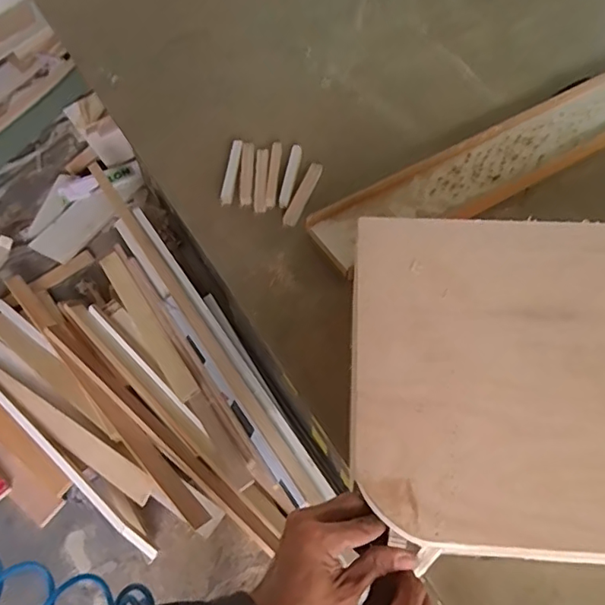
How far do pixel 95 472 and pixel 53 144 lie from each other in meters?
1.27

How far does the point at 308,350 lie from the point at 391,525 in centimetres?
28.9

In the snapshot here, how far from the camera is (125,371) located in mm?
1464

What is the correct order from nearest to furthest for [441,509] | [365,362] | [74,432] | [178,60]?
[441,509]
[365,362]
[178,60]
[74,432]

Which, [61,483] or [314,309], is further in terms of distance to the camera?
[61,483]

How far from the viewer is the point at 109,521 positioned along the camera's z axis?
4.309 ft

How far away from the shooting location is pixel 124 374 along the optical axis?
1.46m

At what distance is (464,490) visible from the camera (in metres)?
0.43

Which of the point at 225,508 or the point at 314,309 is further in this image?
the point at 225,508

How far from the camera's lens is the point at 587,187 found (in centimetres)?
81.8

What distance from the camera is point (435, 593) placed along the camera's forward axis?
52.1 centimetres

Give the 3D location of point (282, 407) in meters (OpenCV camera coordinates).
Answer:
(-0.049, 0.255, 1.327)

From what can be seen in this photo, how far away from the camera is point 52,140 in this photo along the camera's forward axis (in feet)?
6.60

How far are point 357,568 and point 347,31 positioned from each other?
0.95 meters

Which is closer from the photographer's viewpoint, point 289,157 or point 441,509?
point 441,509

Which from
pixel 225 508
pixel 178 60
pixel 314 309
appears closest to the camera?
pixel 314 309

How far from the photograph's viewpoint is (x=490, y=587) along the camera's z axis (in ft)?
1.73

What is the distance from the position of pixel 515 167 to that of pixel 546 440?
0.50 m

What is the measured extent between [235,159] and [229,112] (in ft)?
0.35

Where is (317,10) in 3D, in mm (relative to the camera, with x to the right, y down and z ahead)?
(30, -582, 1083)

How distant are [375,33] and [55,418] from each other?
3.973 ft

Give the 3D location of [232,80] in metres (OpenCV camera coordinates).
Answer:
(-0.124, -0.396, 0.972)

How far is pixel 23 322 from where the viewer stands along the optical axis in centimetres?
158.2
